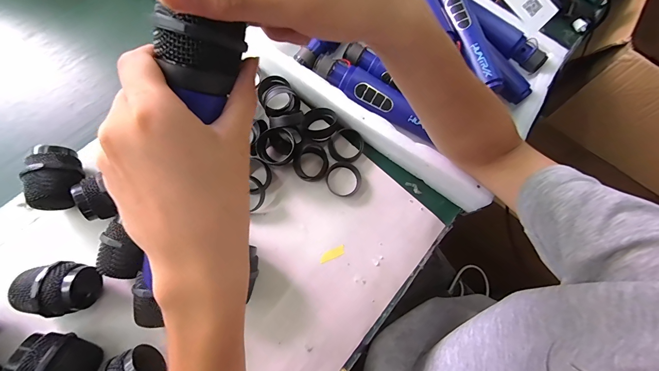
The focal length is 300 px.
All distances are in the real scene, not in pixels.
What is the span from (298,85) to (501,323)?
35.1 centimetres

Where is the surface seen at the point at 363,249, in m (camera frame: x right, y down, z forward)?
(0.040, 0.077, 0.359)

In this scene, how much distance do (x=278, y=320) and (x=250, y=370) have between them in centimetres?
5.6

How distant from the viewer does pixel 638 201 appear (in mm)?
239

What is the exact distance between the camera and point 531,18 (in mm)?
455

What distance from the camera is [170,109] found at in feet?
0.470

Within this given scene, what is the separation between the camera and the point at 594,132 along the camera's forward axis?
2.055 feet

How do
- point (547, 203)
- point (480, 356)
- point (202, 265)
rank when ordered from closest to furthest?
1. point (202, 265)
2. point (547, 203)
3. point (480, 356)

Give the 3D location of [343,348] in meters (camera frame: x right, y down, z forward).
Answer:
(0.015, 0.175, 0.324)

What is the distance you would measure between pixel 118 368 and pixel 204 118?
9.48 inches

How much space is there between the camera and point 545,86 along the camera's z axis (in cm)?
41.7

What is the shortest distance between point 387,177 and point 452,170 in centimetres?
7.8

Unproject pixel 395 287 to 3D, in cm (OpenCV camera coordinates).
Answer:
(7.7, 11.9, 35.0)

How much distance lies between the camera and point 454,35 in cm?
36.4

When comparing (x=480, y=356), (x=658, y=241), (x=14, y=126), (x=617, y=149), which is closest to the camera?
(x=658, y=241)

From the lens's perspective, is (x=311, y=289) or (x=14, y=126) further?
(x=14, y=126)

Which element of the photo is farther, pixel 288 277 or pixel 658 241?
pixel 288 277

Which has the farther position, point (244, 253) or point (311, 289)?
point (311, 289)

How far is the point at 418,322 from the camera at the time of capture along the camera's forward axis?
440 mm

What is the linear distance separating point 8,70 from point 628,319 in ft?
2.332

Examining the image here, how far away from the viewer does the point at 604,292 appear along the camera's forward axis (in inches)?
8.79

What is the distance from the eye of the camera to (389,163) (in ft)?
1.306

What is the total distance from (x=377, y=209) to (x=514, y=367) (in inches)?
8.11
